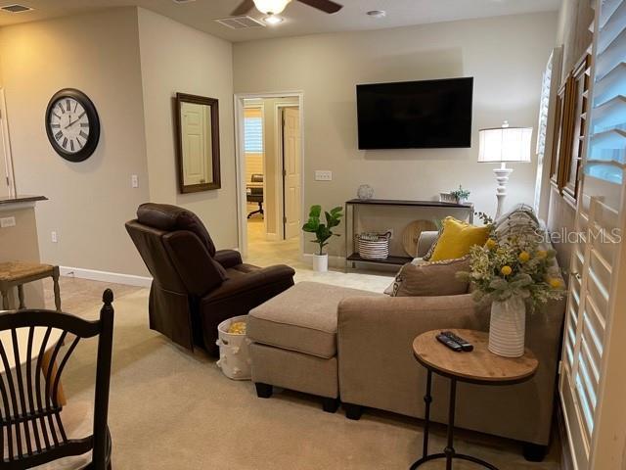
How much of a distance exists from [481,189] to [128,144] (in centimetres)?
369

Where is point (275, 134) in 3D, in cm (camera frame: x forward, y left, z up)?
(714, 56, 148)

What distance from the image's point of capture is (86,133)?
197 inches

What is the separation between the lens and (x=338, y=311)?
2422 millimetres

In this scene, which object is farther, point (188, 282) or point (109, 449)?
point (188, 282)

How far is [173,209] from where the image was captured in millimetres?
3064

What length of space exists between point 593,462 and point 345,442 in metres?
1.33

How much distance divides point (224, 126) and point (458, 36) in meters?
2.88

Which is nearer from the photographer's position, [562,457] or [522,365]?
[522,365]

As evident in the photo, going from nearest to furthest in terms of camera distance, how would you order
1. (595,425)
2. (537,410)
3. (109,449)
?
(595,425)
(109,449)
(537,410)

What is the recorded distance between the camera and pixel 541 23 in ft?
15.3

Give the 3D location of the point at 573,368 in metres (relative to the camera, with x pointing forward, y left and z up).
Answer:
(1.54, -0.83, -0.43)

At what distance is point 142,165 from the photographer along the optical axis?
4801 millimetres

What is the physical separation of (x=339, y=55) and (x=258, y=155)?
5.27m

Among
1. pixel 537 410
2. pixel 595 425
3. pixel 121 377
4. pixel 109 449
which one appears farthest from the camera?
pixel 121 377

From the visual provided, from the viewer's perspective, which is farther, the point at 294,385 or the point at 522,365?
the point at 294,385

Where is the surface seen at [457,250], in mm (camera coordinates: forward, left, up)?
(2889, -864, -91)

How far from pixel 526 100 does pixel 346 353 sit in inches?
144

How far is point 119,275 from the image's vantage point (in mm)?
5160

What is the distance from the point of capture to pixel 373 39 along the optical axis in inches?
211

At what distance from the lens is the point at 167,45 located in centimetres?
496

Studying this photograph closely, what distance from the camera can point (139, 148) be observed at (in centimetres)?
478

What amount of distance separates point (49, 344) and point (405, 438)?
1.66m
